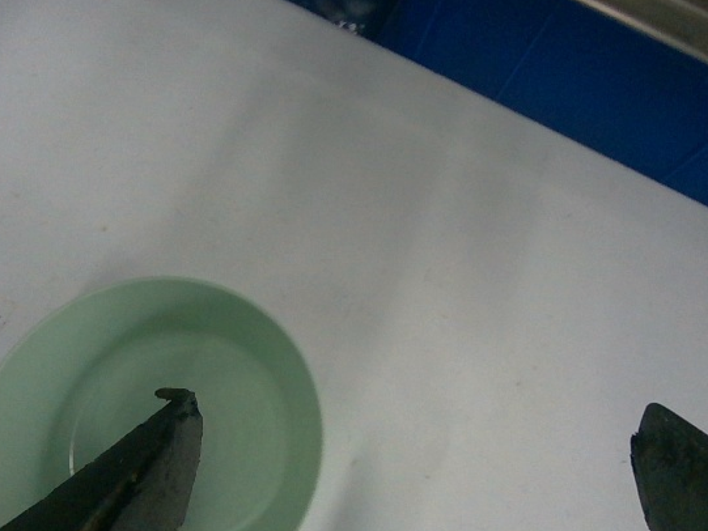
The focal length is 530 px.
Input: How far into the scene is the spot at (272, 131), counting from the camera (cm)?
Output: I'd say 27.5 cm.
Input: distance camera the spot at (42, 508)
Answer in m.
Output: Around 0.070 m.
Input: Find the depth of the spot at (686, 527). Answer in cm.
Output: About 8.0 cm from the camera.
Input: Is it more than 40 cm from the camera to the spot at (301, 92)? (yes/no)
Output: no
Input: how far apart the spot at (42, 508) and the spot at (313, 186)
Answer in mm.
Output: Roughly 212 mm.
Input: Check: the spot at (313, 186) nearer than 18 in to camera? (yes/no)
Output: yes
